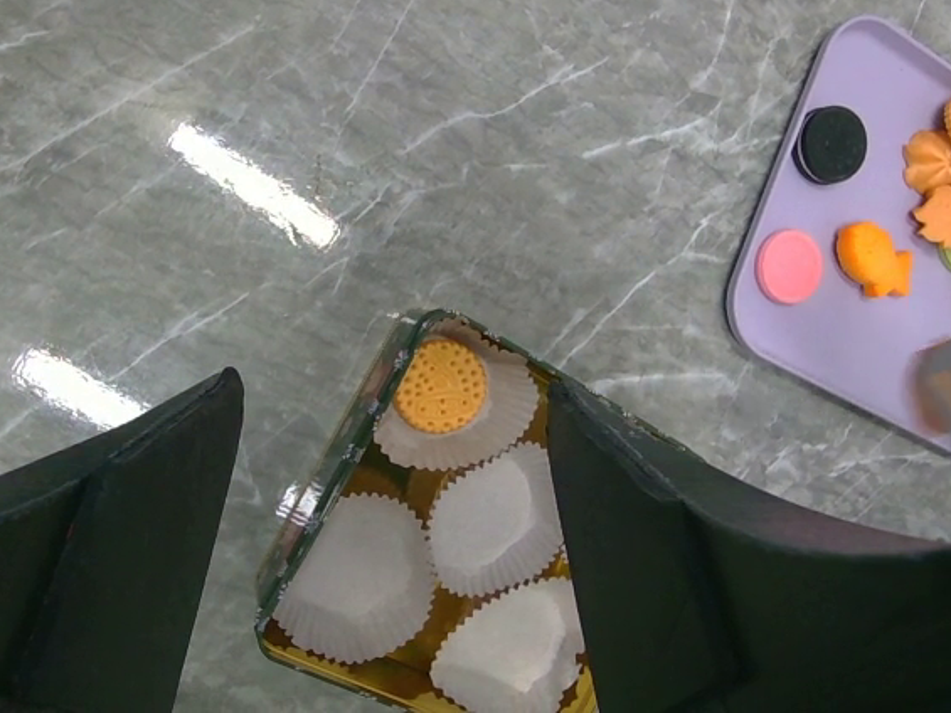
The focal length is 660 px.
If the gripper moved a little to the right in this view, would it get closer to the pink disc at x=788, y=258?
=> Yes
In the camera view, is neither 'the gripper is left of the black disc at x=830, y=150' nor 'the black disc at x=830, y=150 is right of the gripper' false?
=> Yes
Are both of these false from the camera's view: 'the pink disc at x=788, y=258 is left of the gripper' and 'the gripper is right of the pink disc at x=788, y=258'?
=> Yes
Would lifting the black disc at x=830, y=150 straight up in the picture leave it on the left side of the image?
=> No
